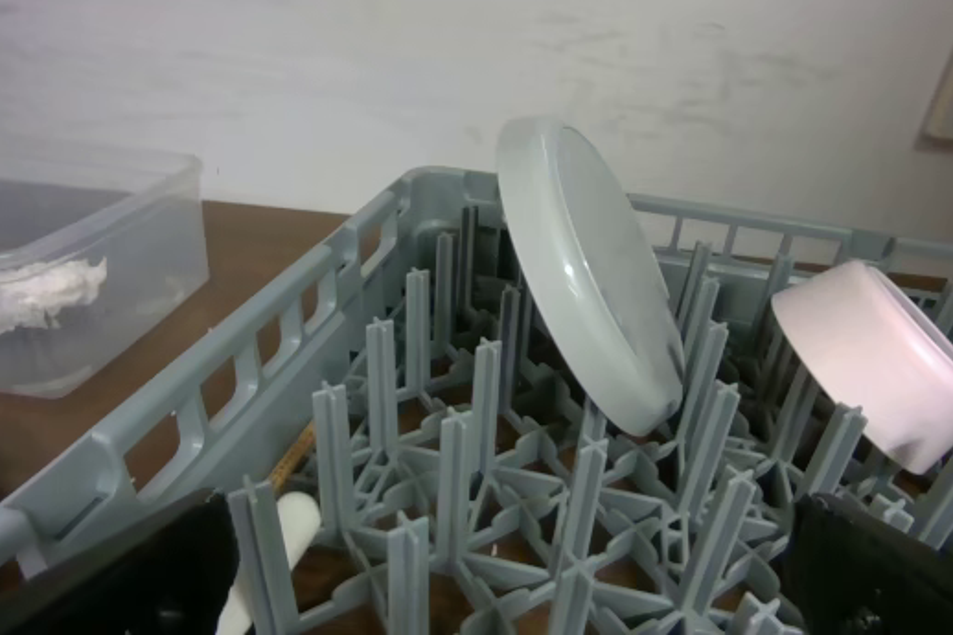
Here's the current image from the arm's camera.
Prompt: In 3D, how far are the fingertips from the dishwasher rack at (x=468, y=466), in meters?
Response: about 0.143 m

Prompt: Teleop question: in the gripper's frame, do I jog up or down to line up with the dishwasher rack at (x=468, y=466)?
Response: down

